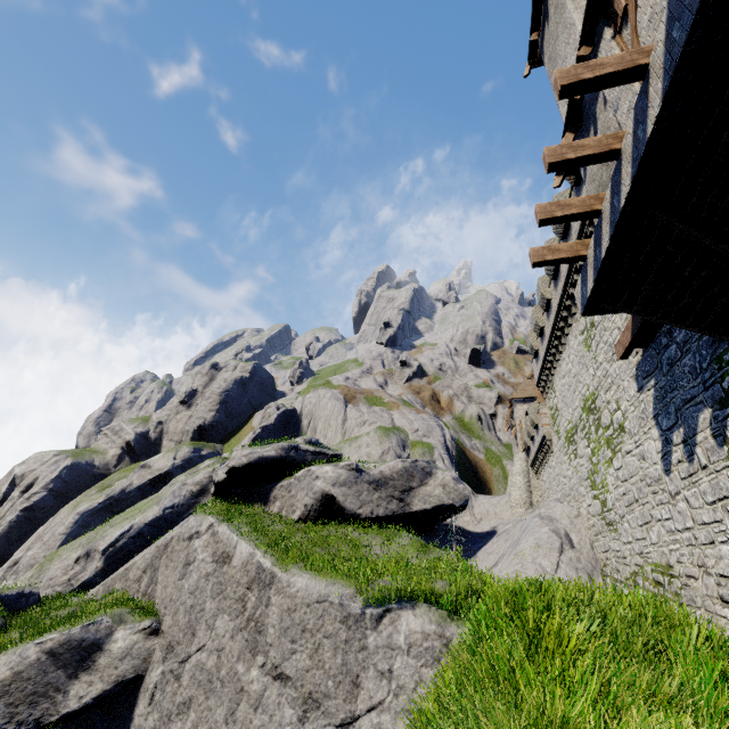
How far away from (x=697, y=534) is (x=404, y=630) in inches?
394

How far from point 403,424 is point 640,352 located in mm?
38599

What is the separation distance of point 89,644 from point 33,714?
3.23m

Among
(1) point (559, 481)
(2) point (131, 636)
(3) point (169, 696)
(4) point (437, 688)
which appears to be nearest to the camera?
(4) point (437, 688)

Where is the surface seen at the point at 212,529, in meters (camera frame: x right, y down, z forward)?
(-9.37, 10.15, 22.47)

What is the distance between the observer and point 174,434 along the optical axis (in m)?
62.8

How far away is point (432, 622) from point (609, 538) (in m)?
9.40

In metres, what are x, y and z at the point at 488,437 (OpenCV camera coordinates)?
(19.75, 11.74, 58.25)

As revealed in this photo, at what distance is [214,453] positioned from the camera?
59.2 metres

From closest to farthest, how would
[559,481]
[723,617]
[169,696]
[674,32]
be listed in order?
1. [674,32]
2. [723,617]
3. [169,696]
4. [559,481]

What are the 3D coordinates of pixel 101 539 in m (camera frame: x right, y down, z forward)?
(-22.54, 15.01, 31.30)

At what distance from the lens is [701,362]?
30.3ft

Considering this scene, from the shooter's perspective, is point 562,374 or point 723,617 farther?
point 562,374

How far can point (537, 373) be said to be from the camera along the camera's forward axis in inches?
1133

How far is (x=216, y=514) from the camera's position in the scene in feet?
79.0

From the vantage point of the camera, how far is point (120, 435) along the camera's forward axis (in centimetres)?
6050

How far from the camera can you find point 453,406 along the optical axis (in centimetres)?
6462

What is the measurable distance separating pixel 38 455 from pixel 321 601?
58.9 meters

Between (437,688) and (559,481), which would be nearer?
(437,688)

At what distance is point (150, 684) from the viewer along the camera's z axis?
19.7 metres

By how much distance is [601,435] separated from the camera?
1677 centimetres

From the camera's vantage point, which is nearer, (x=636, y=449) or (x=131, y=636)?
(x=636, y=449)

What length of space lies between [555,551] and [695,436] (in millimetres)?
12575
